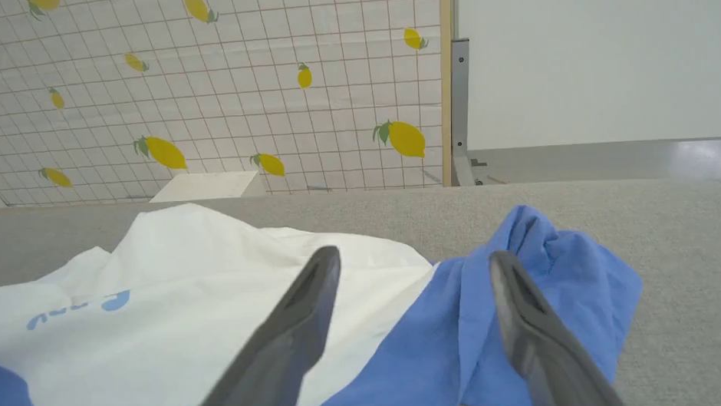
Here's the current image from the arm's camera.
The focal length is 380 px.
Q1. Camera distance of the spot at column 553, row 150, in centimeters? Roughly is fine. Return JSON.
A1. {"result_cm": 103}

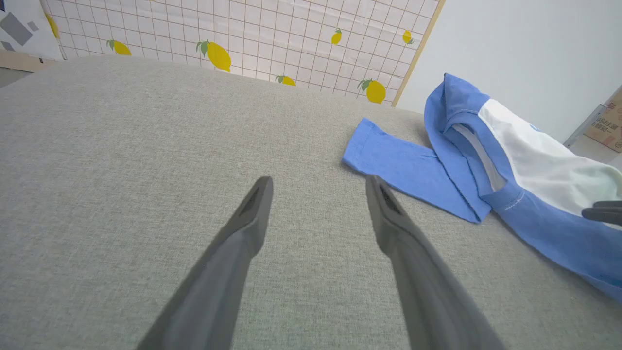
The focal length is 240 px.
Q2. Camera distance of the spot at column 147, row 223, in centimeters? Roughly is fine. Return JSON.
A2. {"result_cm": 16}

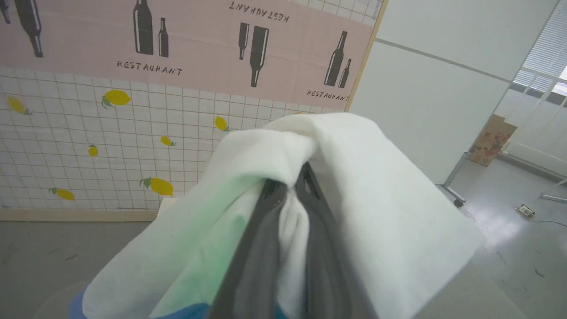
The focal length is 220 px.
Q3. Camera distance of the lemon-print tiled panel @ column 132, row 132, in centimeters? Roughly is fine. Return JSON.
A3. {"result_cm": 70}

